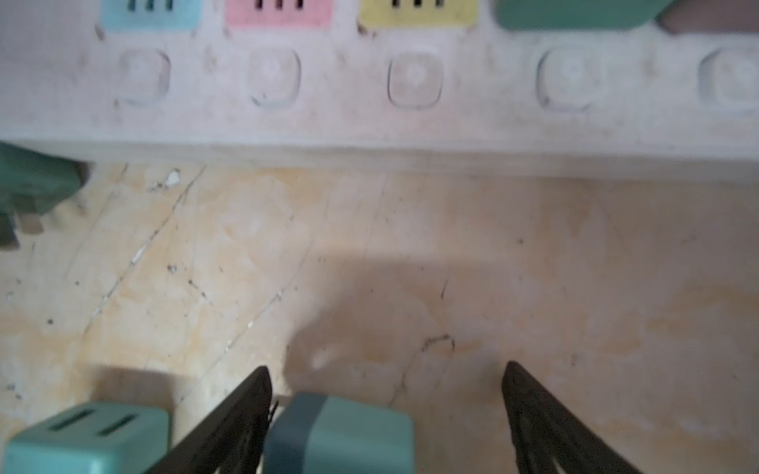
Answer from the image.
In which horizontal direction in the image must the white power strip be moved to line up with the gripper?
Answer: Left.
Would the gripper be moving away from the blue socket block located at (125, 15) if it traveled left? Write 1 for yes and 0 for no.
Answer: 0
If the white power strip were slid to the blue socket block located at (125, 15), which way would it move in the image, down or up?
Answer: Up.
